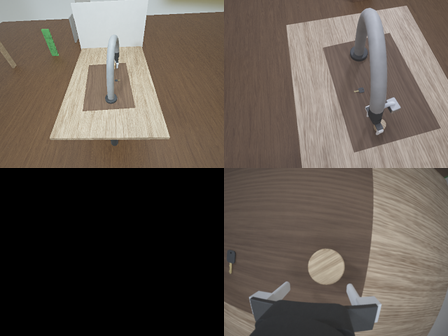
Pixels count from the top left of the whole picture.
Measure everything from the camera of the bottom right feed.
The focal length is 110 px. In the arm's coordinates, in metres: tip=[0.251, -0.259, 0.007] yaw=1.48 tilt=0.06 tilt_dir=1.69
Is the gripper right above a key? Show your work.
Key: pixel (231, 259)
Spot straight below the gripper: (318, 280)
Gap right in the picture ≈ -0.174 m
Gap up in the picture ≈ 0.030 m
Picture right, in the arm's axes = (cos(yaw), sin(yaw)) = (cos(1.48), sin(1.48)) = (0.091, 0.996)
Picture up, in the arm's axes = (-sin(yaw), cos(yaw)) = (-0.996, 0.091)
Move = gap right · picture right + gap up · picture up = -0.174 · (0.091, 0.996) + 0.030 · (-0.996, 0.091) = (-0.046, -0.171) m
Goal = tip + move = (0.251, -0.259) + (-0.046, -0.171) = (0.205, -0.430) m
Length of the move = √((-0.046)² + (-0.171)²) = 0.177 m
Lined up (within 0.02 m)? 0.177 ≥ 0.02, so no
